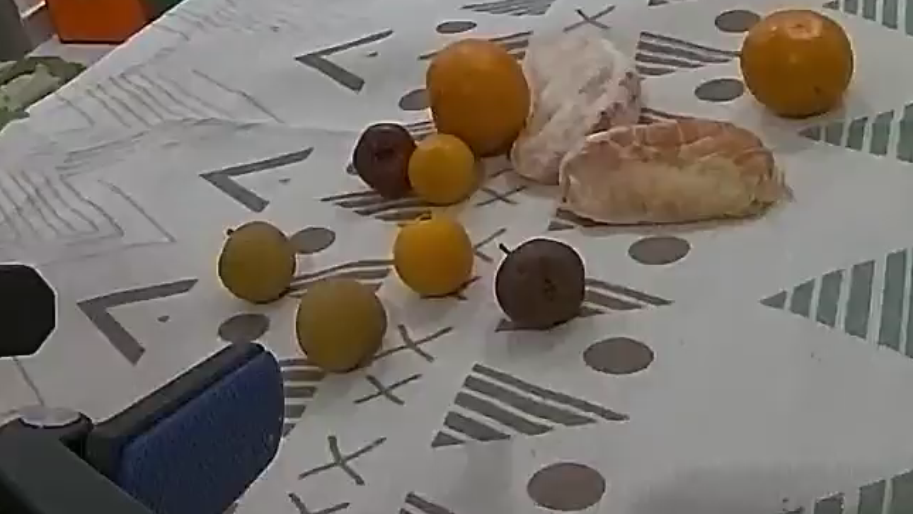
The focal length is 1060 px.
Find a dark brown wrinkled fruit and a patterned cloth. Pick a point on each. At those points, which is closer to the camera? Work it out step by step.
Dark brown wrinkled fruit: at (541, 281), depth ≈ 29.5 cm
Patterned cloth: at (729, 453), depth ≈ 24.8 cm
Comparison: 24.8 < 29.5
Closer: patterned cloth
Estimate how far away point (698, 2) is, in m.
0.451
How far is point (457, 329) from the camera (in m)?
0.306
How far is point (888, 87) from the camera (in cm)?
37.9
